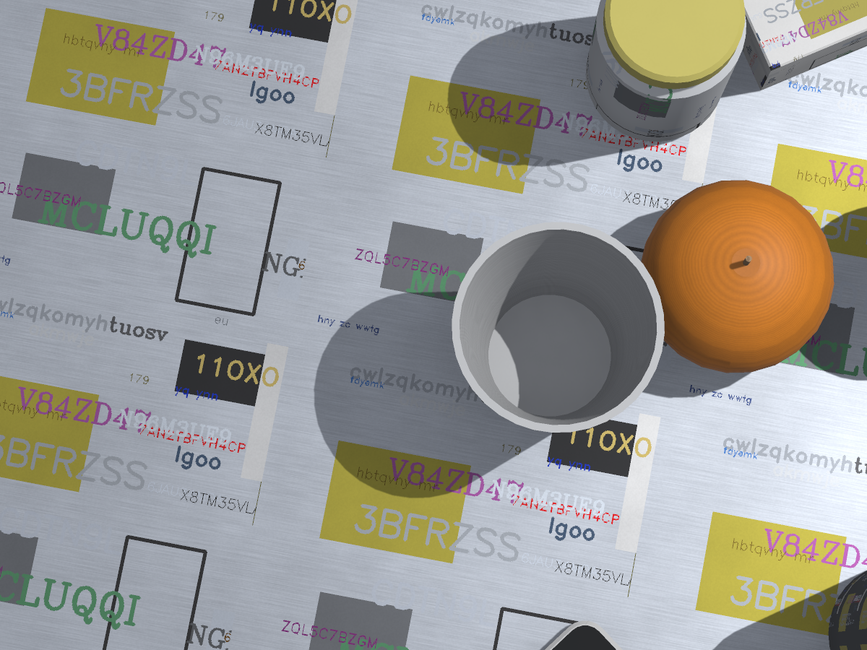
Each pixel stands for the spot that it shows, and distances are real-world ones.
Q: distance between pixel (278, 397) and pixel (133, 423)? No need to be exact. 6 centimeters
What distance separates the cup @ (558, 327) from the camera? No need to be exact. 112 centimeters
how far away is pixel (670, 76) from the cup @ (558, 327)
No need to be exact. 14 centimeters
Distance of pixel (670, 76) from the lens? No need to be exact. 103 centimeters
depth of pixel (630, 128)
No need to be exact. 112 centimeters
